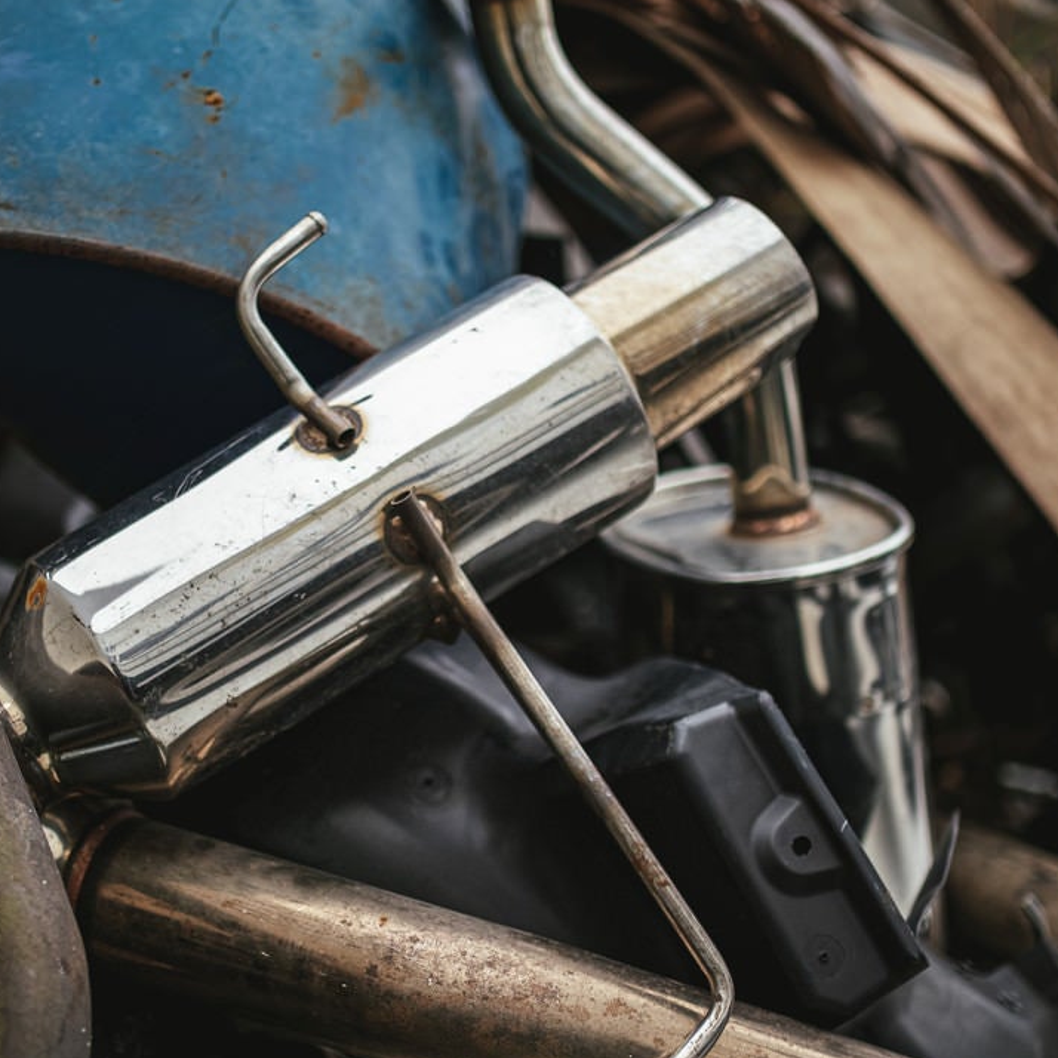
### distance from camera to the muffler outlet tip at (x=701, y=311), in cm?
about 82.6 centimetres

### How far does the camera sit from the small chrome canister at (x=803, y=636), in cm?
about 90.6 centimetres

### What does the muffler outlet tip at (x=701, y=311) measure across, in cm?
about 9.0 centimetres

